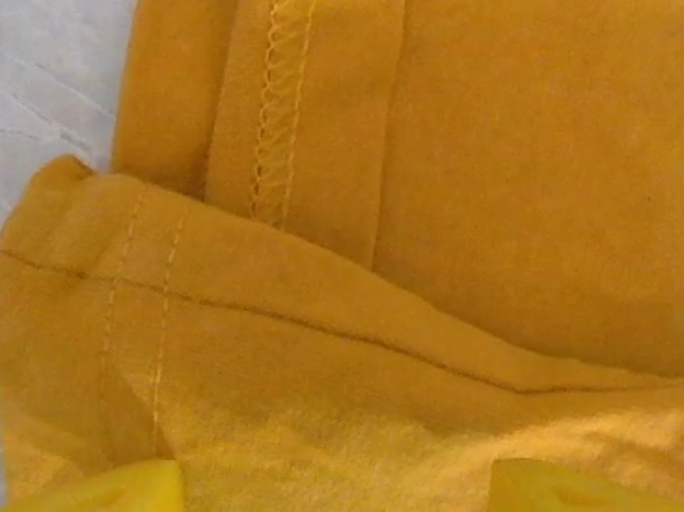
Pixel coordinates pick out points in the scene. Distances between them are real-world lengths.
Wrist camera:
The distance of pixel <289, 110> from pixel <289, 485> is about 2 inches.
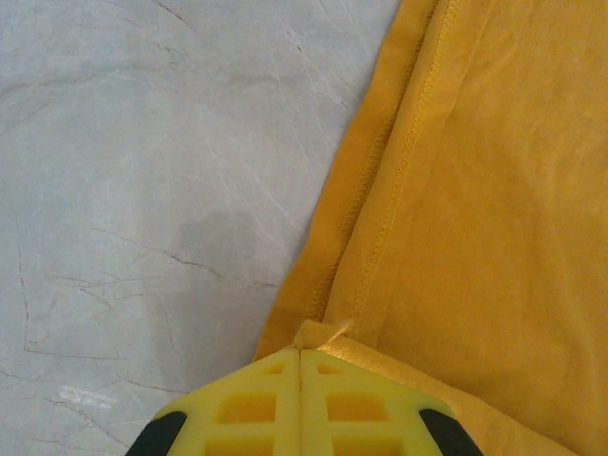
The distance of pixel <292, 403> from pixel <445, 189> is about 6 inches.
